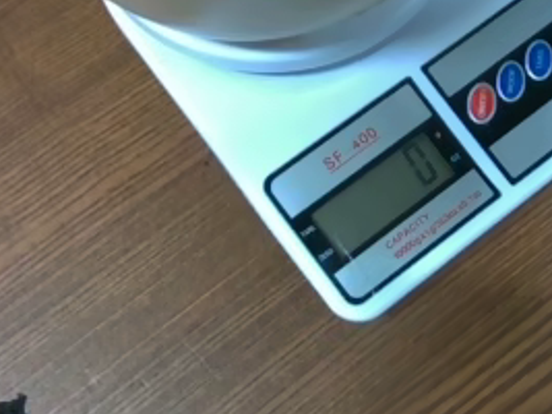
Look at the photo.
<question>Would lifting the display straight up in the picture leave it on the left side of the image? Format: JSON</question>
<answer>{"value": "no"}</answer>
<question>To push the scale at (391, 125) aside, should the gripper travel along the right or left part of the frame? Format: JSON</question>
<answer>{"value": "right"}</answer>
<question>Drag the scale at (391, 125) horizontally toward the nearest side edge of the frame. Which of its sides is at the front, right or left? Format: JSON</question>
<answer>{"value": "right"}</answer>
